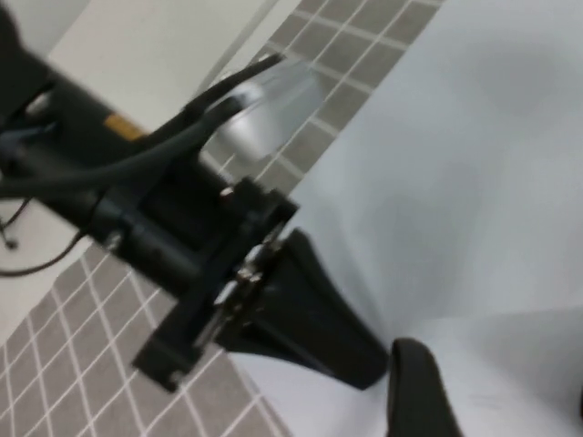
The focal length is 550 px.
What's the depth to pixel (475, 157)?
It's 29.6 centimetres away.
Given 30 centimetres, is pixel (506, 286) nearer the camera than that? Write 1 for yes and 0 for no.
1
What is the depth value of pixel (234, 55)?
Looks like 58.0 centimetres.
